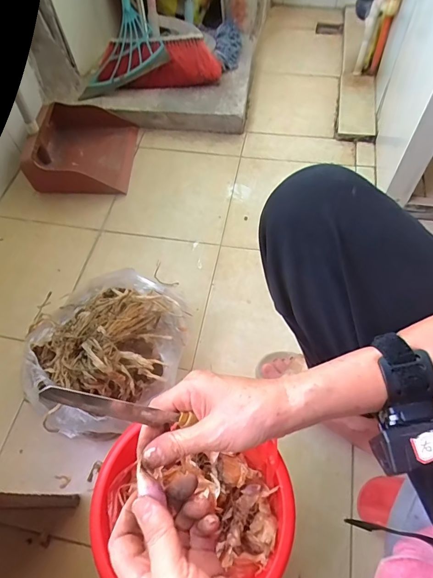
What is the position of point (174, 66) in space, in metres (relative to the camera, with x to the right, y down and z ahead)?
(-0.119, -0.624, 1.027)

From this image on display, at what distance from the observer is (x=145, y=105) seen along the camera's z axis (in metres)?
1.05

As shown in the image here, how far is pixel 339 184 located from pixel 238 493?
1.203 ft

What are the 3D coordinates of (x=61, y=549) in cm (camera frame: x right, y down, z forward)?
(-24.1, 40.6, 57.0)

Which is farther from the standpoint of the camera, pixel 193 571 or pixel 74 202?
pixel 74 202

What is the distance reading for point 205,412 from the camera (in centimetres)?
28.0

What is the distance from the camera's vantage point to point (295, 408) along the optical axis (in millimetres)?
268

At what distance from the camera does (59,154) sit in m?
1.04

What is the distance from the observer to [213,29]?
3.878ft

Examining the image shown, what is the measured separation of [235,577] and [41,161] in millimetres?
1025

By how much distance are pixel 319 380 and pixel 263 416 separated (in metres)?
0.05

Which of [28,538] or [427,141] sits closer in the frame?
[28,538]

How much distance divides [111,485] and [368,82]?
48.38 inches

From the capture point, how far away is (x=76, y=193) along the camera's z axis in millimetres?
963

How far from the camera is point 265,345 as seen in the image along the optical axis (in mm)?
718

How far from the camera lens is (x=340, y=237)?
1.046ft

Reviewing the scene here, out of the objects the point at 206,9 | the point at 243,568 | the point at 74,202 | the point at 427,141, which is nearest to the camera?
the point at 243,568

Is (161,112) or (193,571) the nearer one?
(193,571)

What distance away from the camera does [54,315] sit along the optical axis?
2.152ft

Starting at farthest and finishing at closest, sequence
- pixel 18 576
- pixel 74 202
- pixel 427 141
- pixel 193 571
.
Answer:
pixel 74 202
pixel 427 141
pixel 18 576
pixel 193 571

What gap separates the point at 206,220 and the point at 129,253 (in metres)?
0.20

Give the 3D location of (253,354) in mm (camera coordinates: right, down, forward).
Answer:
(72, 126, 710)

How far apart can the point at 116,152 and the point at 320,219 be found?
860 mm
